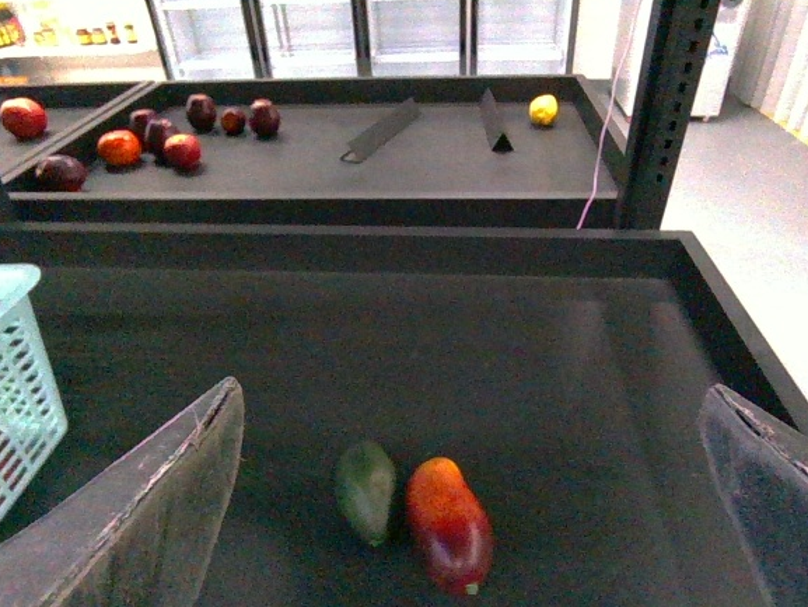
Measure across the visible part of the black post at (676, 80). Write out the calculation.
Real span: about 7.1 cm
Opposite edges: (641, 70), (696, 86)
Span in pixels = sqrt((696 - 641)^2 + (86 - 70)^2) = 57 px
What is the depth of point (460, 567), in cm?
42.8
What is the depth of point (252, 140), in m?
1.327
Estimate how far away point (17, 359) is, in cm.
49.2
